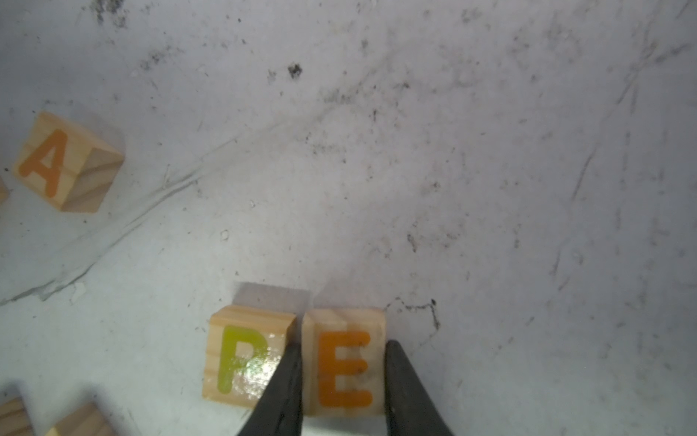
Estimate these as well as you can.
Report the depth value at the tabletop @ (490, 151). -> It's 9.9 cm away.
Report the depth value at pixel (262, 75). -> It's 10.8 cm away.
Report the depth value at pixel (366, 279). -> It's 10.2 cm away.
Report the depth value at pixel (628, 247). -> It's 9.5 cm away.
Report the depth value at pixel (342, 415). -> It's 8.4 cm away.
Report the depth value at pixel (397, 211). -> It's 10.2 cm away.
